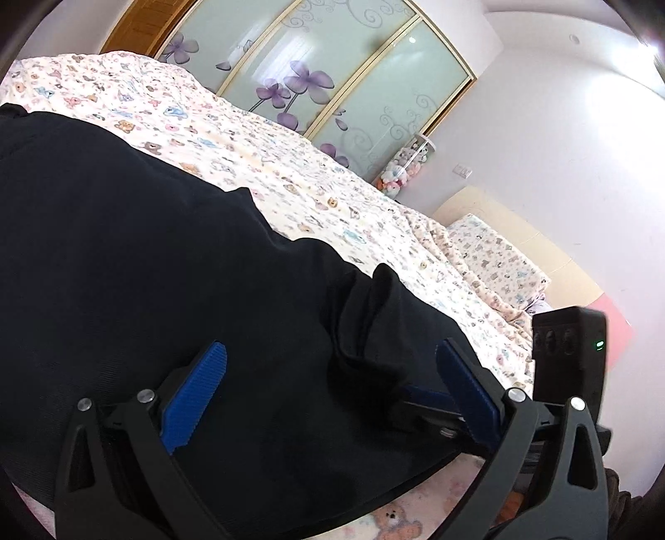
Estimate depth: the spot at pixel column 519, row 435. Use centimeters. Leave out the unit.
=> 4.3
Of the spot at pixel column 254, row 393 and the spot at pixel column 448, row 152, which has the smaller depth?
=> spot at pixel column 254, row 393
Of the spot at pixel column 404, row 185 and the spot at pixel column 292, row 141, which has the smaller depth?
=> spot at pixel column 292, row 141
